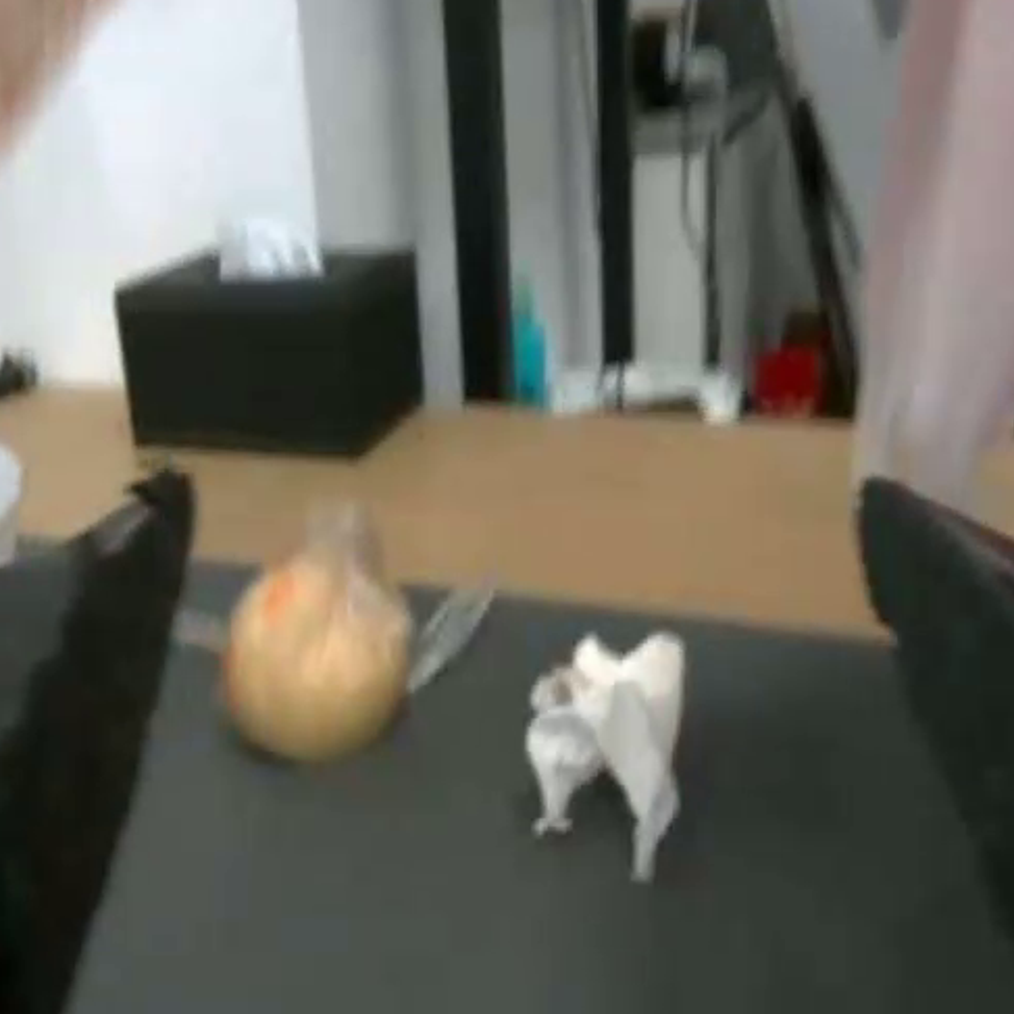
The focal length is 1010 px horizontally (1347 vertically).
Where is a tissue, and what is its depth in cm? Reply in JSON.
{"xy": [609, 731], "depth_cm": 37.8}
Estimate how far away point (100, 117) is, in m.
0.931
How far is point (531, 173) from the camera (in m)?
1.240
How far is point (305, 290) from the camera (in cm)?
74.5
